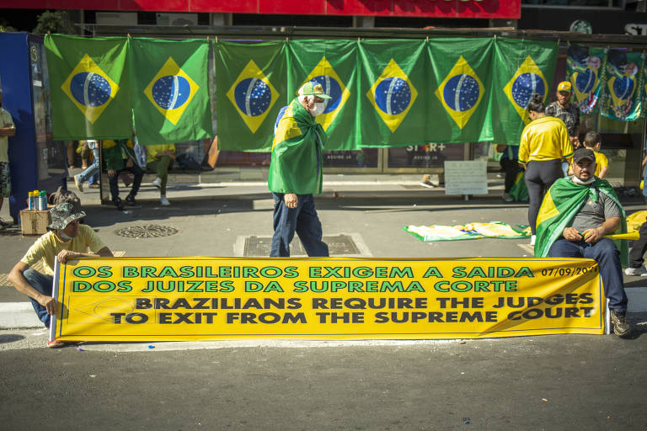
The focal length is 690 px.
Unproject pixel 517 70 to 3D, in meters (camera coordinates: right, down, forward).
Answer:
(3.21, -2.40, 11.38)

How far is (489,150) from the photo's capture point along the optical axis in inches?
523

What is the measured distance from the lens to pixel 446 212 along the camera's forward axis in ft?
35.7

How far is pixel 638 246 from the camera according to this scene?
735cm

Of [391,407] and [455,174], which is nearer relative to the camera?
[391,407]

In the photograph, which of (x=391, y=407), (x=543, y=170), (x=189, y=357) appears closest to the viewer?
(x=391, y=407)

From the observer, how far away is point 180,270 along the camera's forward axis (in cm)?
519

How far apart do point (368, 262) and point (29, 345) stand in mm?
2684

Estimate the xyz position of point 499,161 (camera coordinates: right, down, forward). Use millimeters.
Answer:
(3360, -1040, 13188)

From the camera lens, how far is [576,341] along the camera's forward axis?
5340 millimetres

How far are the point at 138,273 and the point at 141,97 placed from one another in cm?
613

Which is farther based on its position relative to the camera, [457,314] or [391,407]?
[457,314]

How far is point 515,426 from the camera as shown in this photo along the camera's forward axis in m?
3.93

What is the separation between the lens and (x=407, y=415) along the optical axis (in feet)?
13.4

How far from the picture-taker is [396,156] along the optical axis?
1280 cm

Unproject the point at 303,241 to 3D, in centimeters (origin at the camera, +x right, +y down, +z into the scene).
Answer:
(-19, 25, 678)

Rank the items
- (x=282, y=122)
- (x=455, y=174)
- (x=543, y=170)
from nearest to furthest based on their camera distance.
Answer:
(x=282, y=122)
(x=543, y=170)
(x=455, y=174)

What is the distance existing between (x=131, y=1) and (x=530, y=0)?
9.51 meters

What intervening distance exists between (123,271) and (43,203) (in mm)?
4427

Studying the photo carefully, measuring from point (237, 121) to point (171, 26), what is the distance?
1768mm

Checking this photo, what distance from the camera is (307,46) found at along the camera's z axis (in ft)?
35.8

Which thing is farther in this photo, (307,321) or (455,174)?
(455,174)

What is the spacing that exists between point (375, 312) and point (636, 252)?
358 cm
